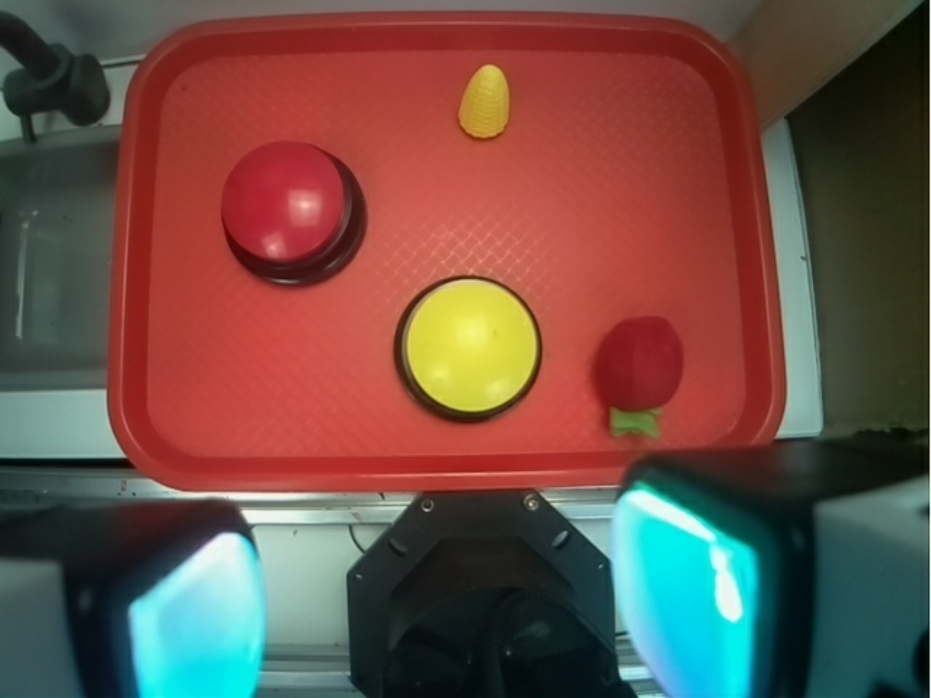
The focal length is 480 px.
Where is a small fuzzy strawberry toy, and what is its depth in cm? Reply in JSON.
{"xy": [639, 365], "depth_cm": 26.3}
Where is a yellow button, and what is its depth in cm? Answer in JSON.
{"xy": [470, 346], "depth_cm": 25.9}
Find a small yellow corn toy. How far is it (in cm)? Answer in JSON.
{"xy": [485, 101], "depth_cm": 27.4}
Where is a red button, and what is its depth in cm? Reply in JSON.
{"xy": [288, 204], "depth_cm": 25.8}
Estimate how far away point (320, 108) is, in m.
0.302
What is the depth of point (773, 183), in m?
0.316
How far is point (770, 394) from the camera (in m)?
0.286
